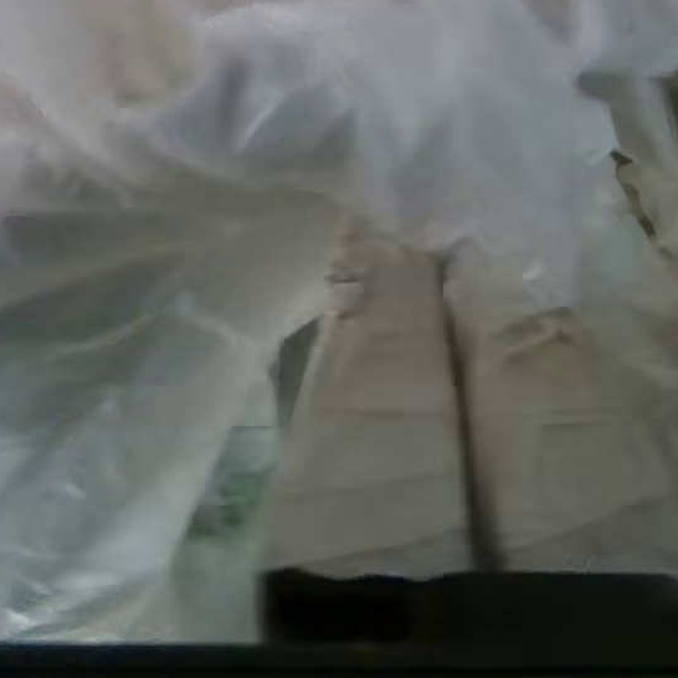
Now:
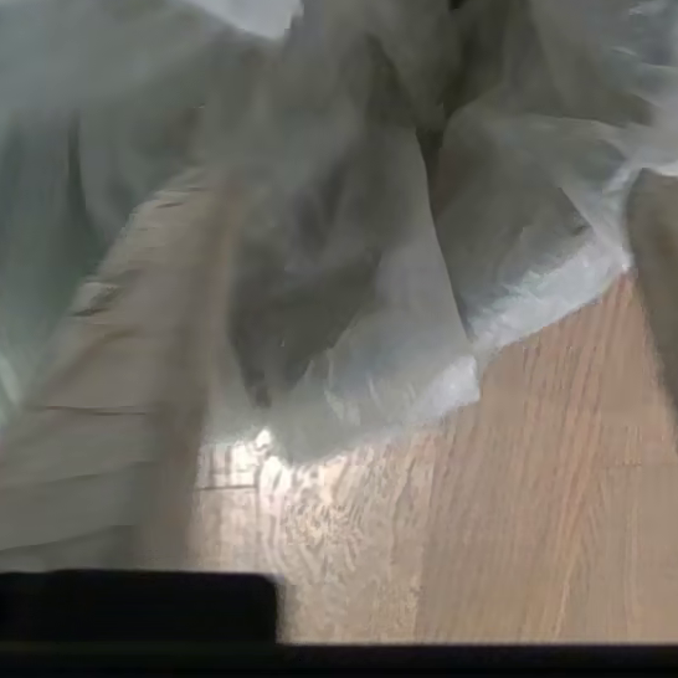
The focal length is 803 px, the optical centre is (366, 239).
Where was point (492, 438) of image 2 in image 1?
out of view
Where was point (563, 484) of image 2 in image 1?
out of view
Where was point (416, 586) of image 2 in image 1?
out of view
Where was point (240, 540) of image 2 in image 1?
out of view
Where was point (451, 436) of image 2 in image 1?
out of view
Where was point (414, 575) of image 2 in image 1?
out of view
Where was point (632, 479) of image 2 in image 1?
out of view
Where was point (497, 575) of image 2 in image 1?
out of view
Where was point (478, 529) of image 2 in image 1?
out of view
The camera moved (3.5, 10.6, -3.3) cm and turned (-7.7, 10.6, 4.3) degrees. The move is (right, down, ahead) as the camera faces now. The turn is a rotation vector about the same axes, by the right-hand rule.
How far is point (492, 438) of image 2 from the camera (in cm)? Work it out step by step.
Match in image 1: out of view, so can't triangulate
Depth by eye ~ 58.8 cm
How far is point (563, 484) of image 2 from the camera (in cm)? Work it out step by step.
Match in image 1: out of view, so can't triangulate
Depth by eye ~ 61.8 cm
